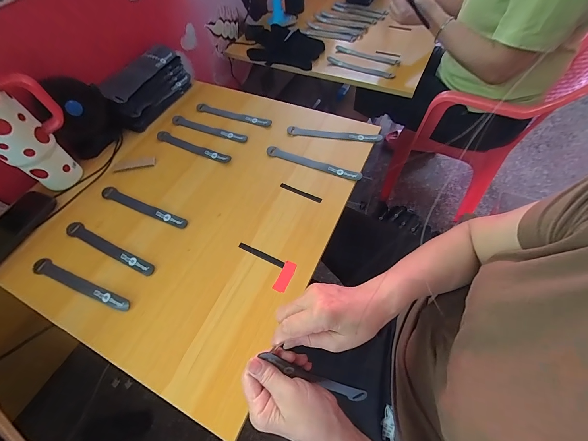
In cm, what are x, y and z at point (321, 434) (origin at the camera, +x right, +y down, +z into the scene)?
(2.6, 20.5, 25.4)

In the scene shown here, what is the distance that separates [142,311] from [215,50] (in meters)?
0.821

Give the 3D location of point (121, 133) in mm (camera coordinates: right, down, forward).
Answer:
(-392, -198, 602)

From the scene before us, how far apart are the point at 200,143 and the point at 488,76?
692 millimetres

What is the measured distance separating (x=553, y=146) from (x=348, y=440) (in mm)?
1741

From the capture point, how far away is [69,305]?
40.3 cm

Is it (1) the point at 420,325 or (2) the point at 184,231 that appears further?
(2) the point at 184,231

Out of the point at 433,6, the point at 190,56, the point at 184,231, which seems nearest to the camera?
the point at 184,231

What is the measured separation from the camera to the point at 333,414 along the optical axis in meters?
0.272

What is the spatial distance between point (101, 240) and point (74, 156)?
0.226 m

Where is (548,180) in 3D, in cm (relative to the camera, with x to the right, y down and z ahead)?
(113.3, -17.6, 117.9)

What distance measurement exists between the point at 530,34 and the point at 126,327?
86.9cm

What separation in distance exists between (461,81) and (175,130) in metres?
0.774

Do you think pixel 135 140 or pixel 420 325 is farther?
pixel 135 140

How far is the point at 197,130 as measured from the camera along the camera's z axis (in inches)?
23.84

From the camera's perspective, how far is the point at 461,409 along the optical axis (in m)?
0.262

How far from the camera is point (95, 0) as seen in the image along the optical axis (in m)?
0.556

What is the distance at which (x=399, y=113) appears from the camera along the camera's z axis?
86.7 cm

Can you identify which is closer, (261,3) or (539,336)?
(539,336)

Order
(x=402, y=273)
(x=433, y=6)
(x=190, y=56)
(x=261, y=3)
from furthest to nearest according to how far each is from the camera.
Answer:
(x=261, y=3)
(x=190, y=56)
(x=433, y=6)
(x=402, y=273)

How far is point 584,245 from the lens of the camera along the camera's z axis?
21.8cm

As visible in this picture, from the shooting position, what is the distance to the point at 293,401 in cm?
26.2

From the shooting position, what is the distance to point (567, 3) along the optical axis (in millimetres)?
458
